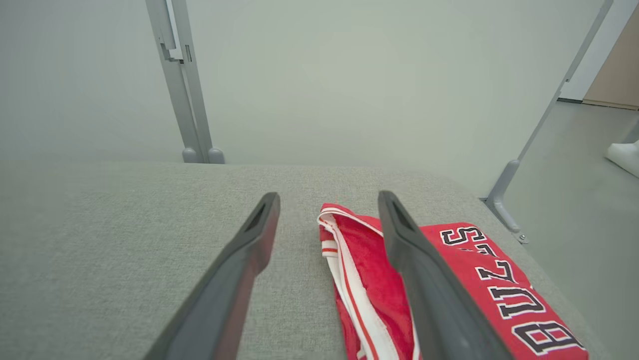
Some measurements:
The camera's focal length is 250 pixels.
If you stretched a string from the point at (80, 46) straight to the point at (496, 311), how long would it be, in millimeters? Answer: roughly 869 mm
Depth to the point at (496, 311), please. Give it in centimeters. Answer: roughly 20.4 cm
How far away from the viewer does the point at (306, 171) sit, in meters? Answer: roughly 0.415 m
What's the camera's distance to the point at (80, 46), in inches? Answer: roughly 20.8 in
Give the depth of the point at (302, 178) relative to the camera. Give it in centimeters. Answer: roughly 39.2 cm
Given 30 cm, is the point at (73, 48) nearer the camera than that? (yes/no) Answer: no
